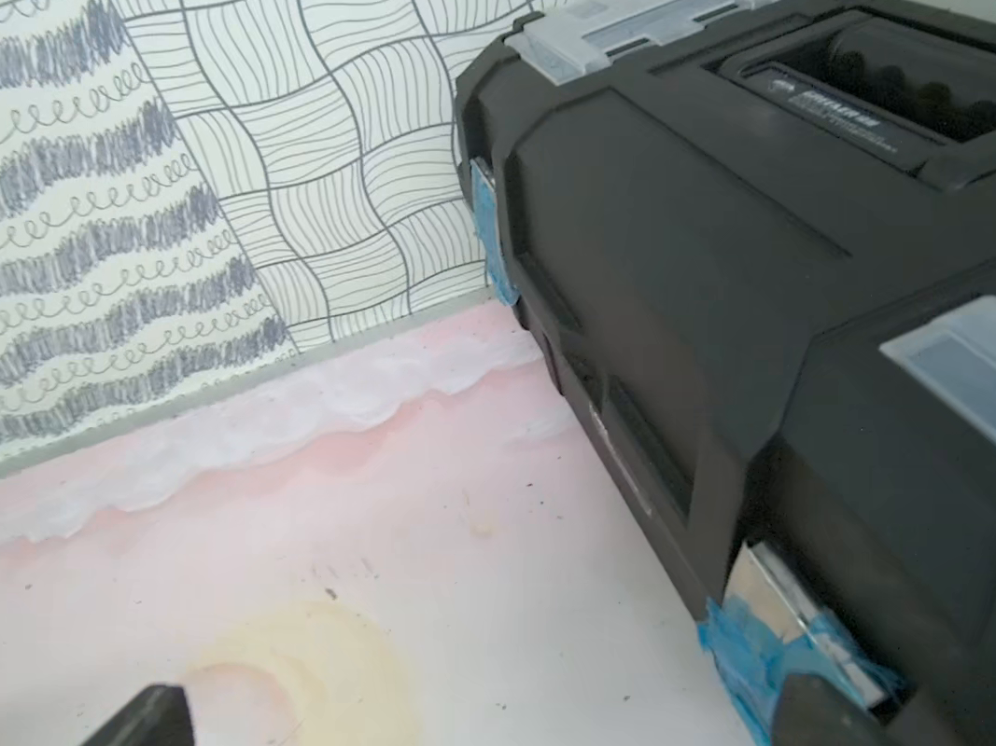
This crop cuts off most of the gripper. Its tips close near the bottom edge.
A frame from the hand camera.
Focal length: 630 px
Operator: In image terms, is the toolbox at [850, 351] left of the end effector?
Robot: no
Operator: Gripper vs the toolbox at [850, 351] in the camera picture: move up or move down to point straight at it?
Robot: up
Operator: How far forward until the jaws are level with the toolbox at [850, 351] (cm)?
Robot: 7.1 centimetres
